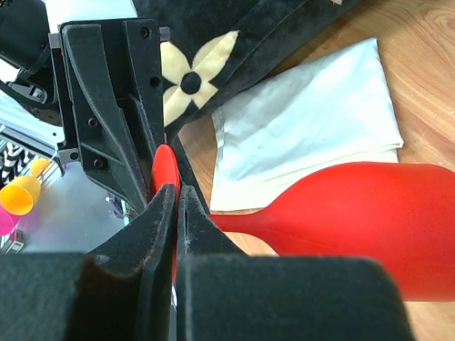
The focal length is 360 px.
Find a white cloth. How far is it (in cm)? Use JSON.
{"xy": [322, 115], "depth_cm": 44.0}
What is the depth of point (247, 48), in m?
0.437
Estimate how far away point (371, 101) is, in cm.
39.4
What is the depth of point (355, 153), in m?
0.377
